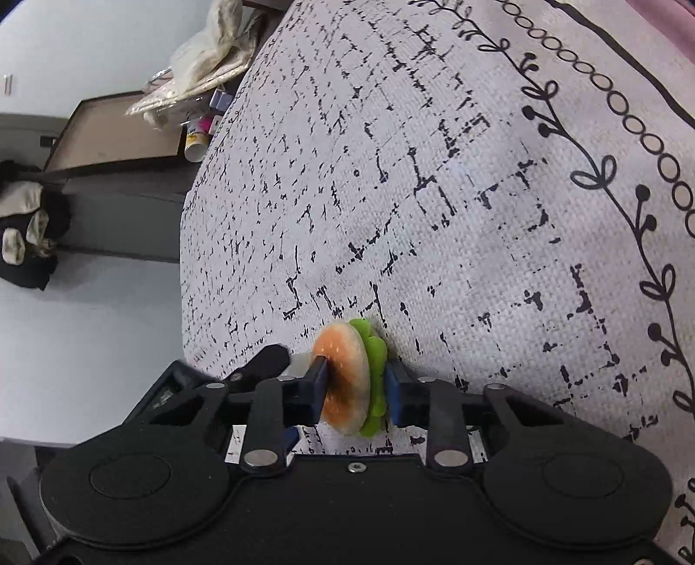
From this vantage point, how far off is pixel [156, 185]?
a) 109.6 cm
b) 37.5 cm
c) 64.1 cm
d) 22.0 cm
c

Say the depth of pixel [355, 23].
a) 42.4 cm
b) 9.4 cm
c) 19.9 cm
c

Find the depth of pixel [484, 413].
a) 5.3 cm
b) 8.2 cm
b

Estimate the camera's range to pixel [195, 399].
a) 16.4 cm
b) 7.9 cm
c) 3.8 cm
b

Need the closer of pixel [109, 206] and pixel [371, 320] to the camera.
a) pixel [371, 320]
b) pixel [109, 206]
a

